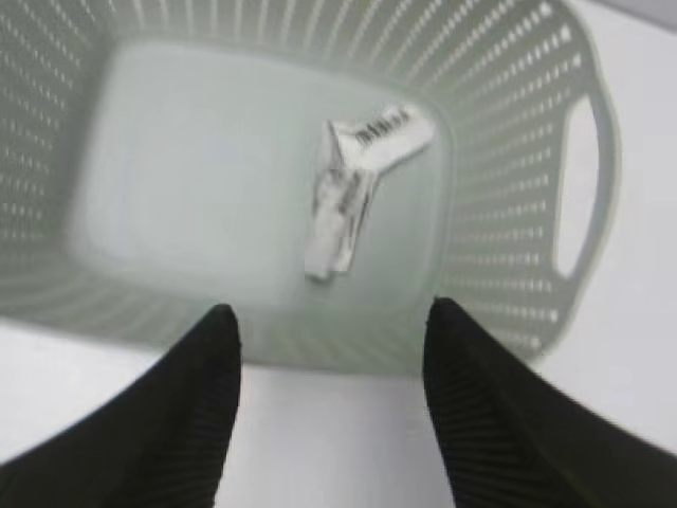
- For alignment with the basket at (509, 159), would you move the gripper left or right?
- Right.
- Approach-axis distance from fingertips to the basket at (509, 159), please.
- 107 mm.
